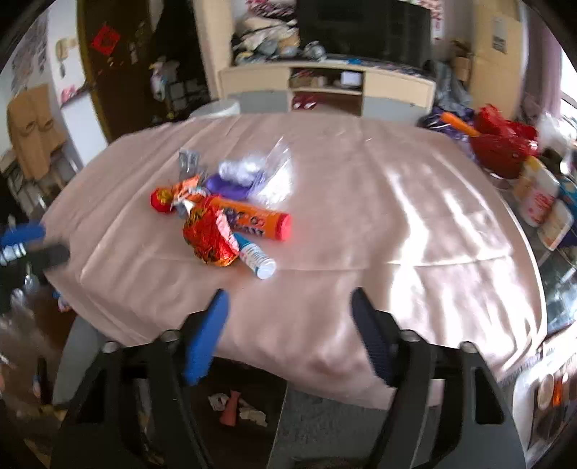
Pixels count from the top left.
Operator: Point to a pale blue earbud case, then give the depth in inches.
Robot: can't see any pale blue earbud case
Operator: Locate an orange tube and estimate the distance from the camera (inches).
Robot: <252, 220>, 8.2 inches
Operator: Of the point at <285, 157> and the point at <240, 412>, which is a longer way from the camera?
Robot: the point at <240, 412>
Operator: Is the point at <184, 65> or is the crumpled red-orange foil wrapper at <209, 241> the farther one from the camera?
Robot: the point at <184, 65>
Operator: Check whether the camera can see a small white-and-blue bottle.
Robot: yes
